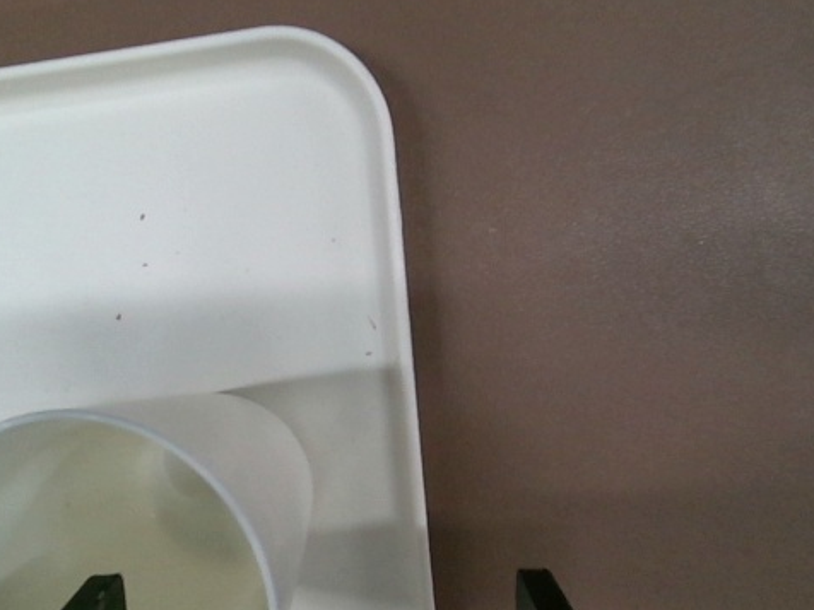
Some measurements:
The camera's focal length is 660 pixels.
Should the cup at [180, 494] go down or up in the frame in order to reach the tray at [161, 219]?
up
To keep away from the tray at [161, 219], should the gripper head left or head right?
right
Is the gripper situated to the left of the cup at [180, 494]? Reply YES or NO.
NO
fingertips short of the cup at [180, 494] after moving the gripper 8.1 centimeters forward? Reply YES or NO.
NO
